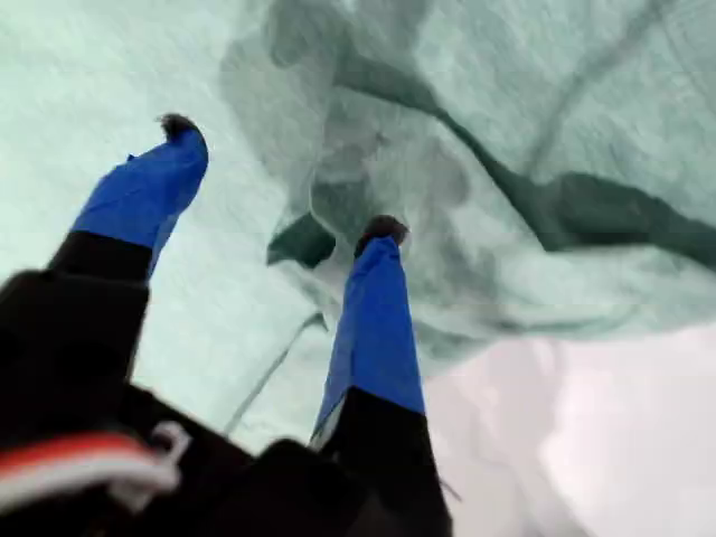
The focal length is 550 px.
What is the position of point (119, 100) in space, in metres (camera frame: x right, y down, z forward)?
(-0.089, -0.064, 0.209)

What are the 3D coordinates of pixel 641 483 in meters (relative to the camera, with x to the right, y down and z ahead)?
(0.119, 0.090, 0.231)

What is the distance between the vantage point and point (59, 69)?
20.9 centimetres

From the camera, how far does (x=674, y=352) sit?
0.190 m

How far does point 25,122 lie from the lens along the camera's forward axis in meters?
0.228

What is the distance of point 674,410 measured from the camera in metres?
0.202

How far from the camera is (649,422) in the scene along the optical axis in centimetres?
21.0

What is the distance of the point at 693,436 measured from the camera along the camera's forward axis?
0.206 meters

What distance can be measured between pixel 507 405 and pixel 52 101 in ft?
0.723

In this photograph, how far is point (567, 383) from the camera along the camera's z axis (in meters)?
0.212

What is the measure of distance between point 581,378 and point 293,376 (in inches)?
5.22

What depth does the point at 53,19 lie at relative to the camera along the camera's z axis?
0.197 m

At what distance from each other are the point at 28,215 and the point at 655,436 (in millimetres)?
287

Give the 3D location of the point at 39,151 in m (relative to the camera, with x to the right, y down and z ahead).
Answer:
(-0.134, -0.050, 0.235)

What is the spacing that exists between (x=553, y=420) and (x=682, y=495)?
0.061 meters

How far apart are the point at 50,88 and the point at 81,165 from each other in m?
0.032

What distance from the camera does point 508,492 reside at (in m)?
0.263

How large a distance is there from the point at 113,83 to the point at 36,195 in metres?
0.080
